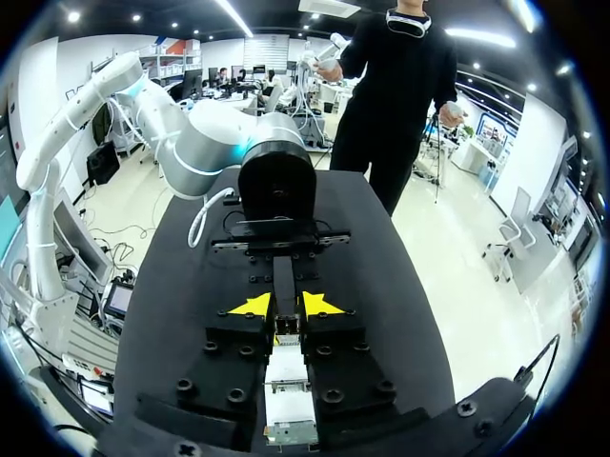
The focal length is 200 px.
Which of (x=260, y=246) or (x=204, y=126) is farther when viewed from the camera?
(x=204, y=126)

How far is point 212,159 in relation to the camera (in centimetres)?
27.8

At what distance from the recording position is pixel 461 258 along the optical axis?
4.747 ft

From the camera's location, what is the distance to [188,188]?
0.305 meters

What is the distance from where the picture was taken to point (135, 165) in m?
2.265

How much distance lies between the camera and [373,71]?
61.3 centimetres

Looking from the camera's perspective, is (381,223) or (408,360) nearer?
(408,360)

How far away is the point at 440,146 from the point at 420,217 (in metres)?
1.243

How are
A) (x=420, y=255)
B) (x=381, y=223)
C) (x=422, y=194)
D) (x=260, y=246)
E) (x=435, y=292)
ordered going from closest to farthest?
(x=260, y=246) < (x=381, y=223) < (x=435, y=292) < (x=420, y=255) < (x=422, y=194)

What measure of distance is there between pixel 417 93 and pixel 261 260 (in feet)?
2.862

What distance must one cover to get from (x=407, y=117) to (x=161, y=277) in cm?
100.5

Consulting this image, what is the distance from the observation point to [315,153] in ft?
8.394

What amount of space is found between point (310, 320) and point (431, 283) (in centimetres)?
164.6

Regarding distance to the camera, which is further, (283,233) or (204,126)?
(204,126)

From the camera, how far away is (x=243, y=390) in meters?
0.047

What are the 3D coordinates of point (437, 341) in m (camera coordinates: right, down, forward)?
(0.300, 0.250, 0.289)

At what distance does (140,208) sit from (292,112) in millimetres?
2052

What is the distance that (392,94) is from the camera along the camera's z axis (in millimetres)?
626

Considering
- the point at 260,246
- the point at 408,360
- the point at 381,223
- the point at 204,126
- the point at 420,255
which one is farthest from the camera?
the point at 420,255

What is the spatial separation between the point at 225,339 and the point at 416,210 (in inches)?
90.04

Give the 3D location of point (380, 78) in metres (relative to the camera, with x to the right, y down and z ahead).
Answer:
(0.352, -0.590, 0.609)

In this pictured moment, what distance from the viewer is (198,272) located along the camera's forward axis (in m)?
0.396

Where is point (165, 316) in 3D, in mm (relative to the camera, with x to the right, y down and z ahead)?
(-258, 188, 311)
